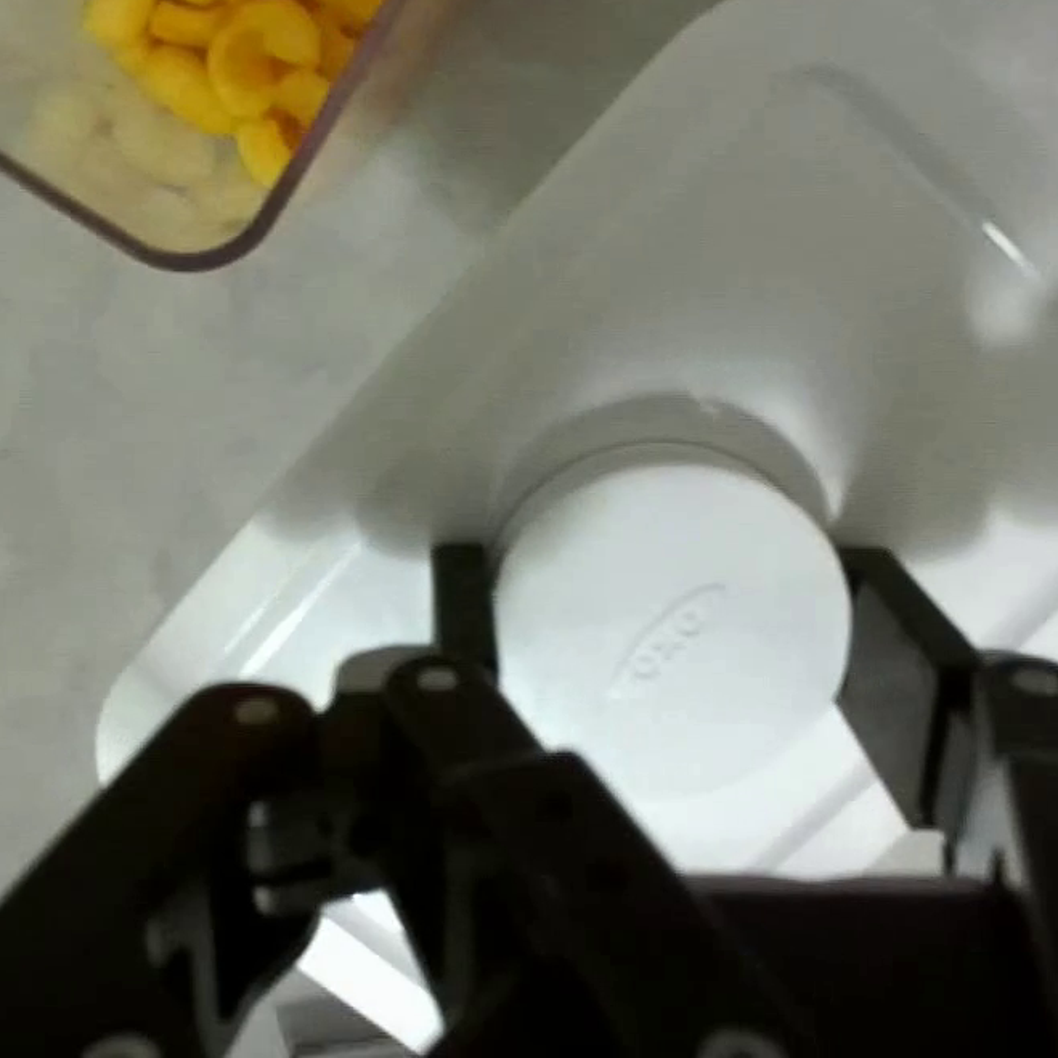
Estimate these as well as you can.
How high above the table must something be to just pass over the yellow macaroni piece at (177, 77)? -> The top of the yellow macaroni piece at (177, 77) is 4.5 cm above the table.
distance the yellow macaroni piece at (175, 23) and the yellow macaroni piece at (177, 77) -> In the real scene, the yellow macaroni piece at (175, 23) and the yellow macaroni piece at (177, 77) are separated by 1.5 cm, point to point.
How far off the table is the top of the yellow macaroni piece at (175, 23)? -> The top of the yellow macaroni piece at (175, 23) is 4.3 cm above the table.
